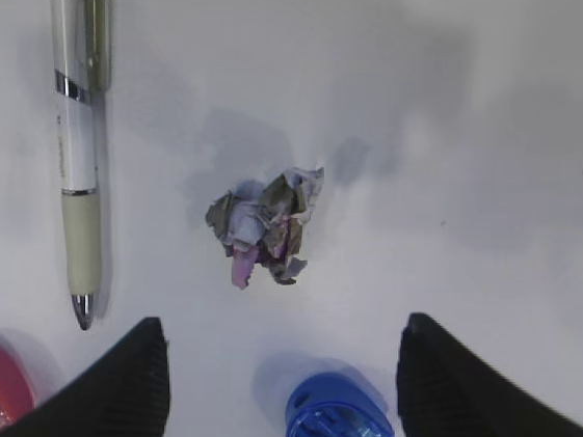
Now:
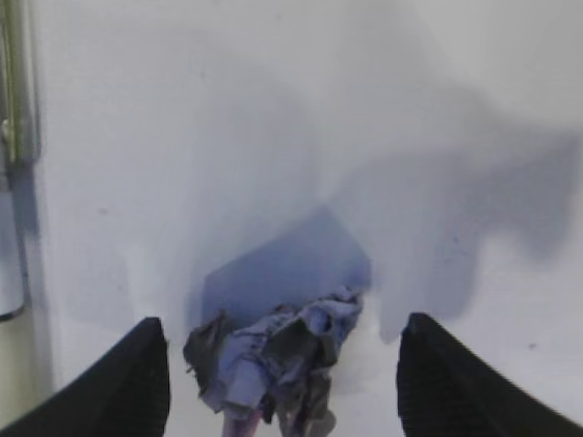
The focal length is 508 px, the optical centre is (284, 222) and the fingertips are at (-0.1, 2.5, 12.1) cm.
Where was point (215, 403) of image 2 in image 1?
[227, 241]
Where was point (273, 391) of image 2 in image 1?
[266, 238]
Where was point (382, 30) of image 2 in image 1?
out of view
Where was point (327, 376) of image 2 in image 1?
[301, 223]
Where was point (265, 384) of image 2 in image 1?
[260, 233]
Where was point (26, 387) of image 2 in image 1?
[94, 242]
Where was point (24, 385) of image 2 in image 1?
[93, 240]
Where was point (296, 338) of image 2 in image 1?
[280, 191]
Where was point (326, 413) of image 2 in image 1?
[301, 252]
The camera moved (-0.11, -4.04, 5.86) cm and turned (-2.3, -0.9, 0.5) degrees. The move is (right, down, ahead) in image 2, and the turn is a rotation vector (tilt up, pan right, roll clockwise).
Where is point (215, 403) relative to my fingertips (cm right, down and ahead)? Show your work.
In image 1: (227, 241)
Lens distortion: small
With the camera's turn undone = (227, 241) rotated by (2.3, 0.9, -0.5) degrees = (235, 221)
Disparity in y = 221 − 403 = -182 px
Pixels from centre = 221 − 222 = -1 px
Depth = (focal length × move down − pixels from centre × move ahead) / disparity = (508 × (-4.04) − (-1) × 5.86) / (-182) = (-2052.32 − (-5.86)) / (-182) = -2046.46 / (-182) = 11.2 cm
Right of the camera = (x − centre x) × depth / focal length = (215 − 284) × 11.2 / 508 = -1.5 cm
Down from the camera = (y − centre y) × depth / focal length = (403 − 222) × 11.2 / 508 = 4.0 cm
Offset = (right, down, depth) − fingertips = (-1.5, 4.0, 11.2) − (-0.1, 2.5, 12.1) = (-1.4, 1.5, -0.9) cm
Between the fingers? yes
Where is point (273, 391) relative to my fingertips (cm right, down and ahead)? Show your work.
In image 1: (266, 238)
Lens distortion: small
With the camera's turn undone = (266, 238) rotated by (2.3, 0.9, -0.5) degrees = (274, 218)
Disparity in y = 218 − 391 = -173 px
Pixels from centre = 218 − 222 = -4 px
Depth = (focal length × move down − pixels from centre × move ahead) / disparity = (508 × (-4.04) − (-4) × 5.86) / (-173) = (-2052.32 − (-23.44)) / (-173) = -2028.88 / (-173) = 11.7 cm
Right of the camera = (x − centre x) × depth / focal length = (273 − 284) × 11.7 / 508 = -0.3 cm
Down from the camera = (y − centre y) × depth / focal length = (391 − 222) × 11.7 / 508 = 3.9 cm
Offset = (right, down, depth) − fingertips = (-0.3, 3.9, 11.7) − (-0.1, 2.5, 12.1) = (-0.2, 1.4, -0.4) cm
Between the fingers? maybe
